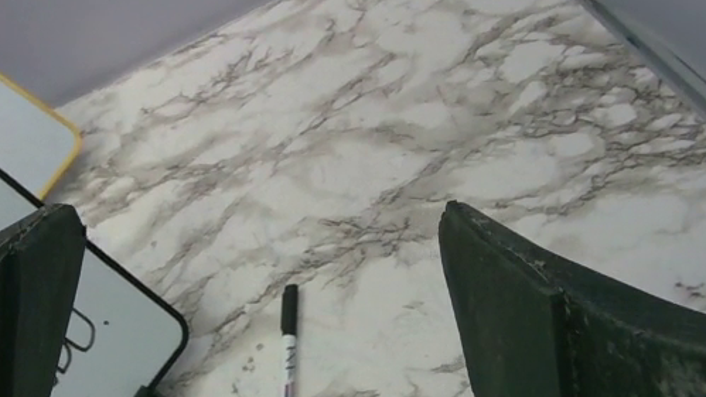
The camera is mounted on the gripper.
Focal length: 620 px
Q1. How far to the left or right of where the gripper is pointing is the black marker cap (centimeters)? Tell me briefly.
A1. My estimate is 1.4 cm to the right.

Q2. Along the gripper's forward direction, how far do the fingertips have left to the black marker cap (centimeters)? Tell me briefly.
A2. That'd be 14.2 cm.

